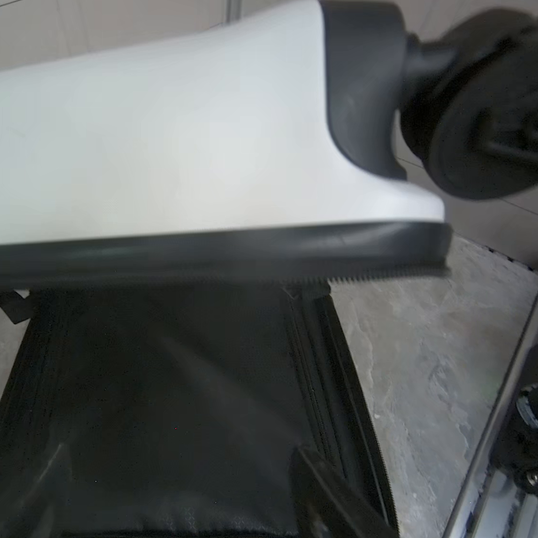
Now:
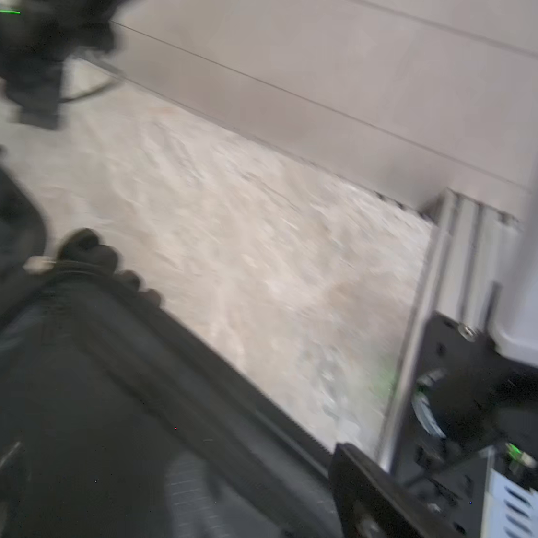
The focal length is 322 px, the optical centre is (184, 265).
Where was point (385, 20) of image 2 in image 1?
hidden
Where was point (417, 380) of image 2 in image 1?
[521, 389]
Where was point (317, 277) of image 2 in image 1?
[432, 304]
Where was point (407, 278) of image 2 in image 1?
[514, 315]
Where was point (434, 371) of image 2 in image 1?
[535, 383]
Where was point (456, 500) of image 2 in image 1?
out of view
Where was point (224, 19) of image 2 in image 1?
hidden
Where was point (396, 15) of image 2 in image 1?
hidden
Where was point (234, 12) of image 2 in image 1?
hidden
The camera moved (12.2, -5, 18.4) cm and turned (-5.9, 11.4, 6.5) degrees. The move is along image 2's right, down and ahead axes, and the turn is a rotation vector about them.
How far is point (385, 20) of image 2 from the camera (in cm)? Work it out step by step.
In image 1: hidden, so can't triangulate
Depth ~ 36.8 cm
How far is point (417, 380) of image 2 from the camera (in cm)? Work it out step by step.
In image 1: (521, 389)
Lens distortion: small, but non-square pixels can throw off triangulation
Depth ~ 31.1 cm
